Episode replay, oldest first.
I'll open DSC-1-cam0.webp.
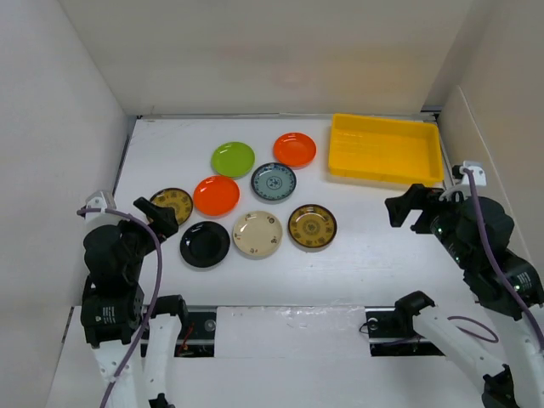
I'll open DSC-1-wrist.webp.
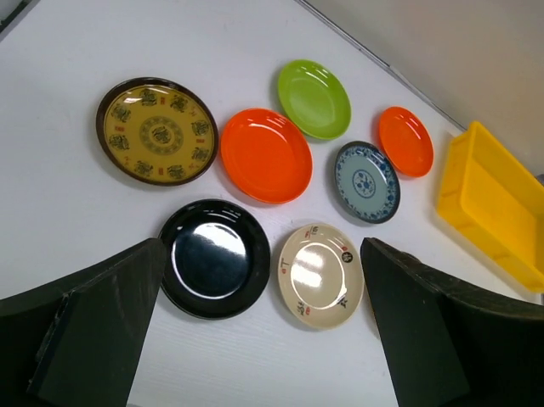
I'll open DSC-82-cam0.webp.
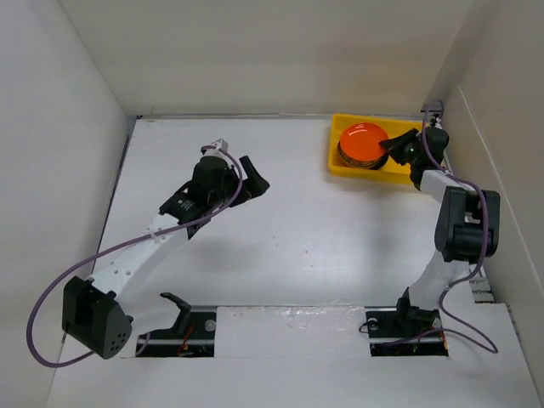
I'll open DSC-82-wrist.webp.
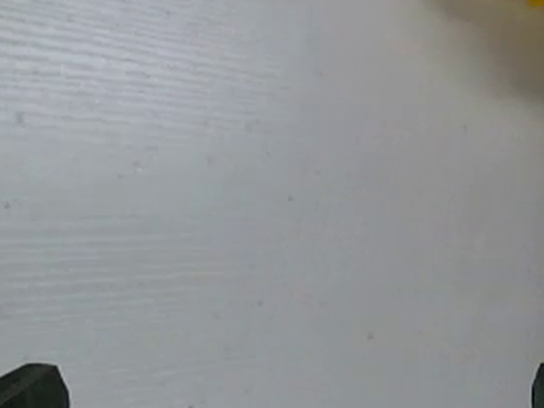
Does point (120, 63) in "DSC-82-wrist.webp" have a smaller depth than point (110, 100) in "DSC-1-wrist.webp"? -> yes
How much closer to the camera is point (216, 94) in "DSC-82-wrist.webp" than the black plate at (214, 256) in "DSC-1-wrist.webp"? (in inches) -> 2.3 inches
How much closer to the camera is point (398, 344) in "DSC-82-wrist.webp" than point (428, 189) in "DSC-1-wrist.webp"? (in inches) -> 10.1 inches
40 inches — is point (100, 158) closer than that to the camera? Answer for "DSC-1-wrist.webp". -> yes
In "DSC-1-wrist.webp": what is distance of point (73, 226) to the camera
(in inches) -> around 14.2 inches
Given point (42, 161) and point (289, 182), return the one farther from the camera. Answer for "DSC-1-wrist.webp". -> point (289, 182)
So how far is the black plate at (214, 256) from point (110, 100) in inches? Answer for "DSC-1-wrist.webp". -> around 9.1 inches
